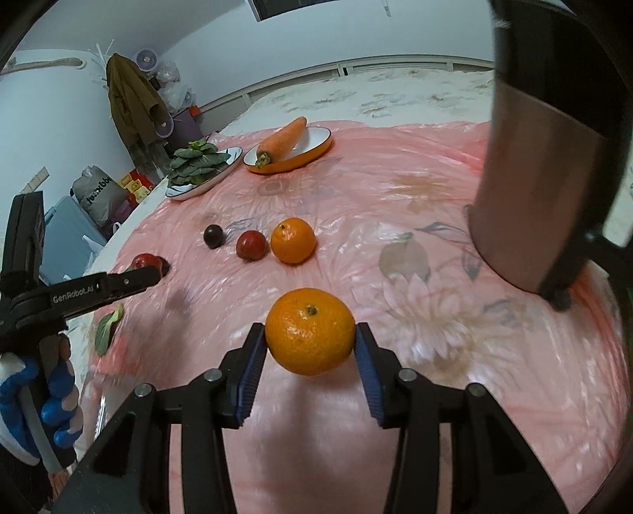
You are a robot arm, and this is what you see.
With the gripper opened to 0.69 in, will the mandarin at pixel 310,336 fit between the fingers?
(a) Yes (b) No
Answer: b
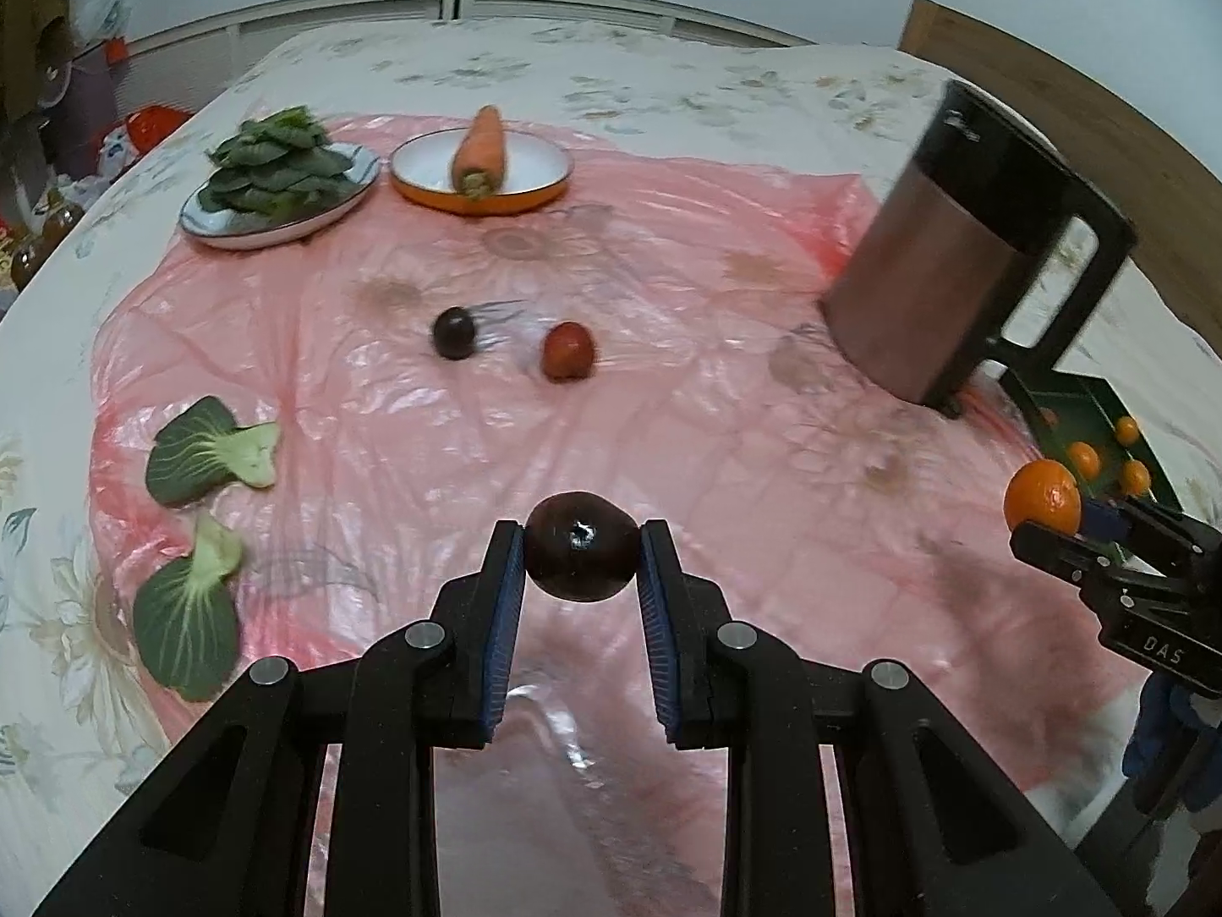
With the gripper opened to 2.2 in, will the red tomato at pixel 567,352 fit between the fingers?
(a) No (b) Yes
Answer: b
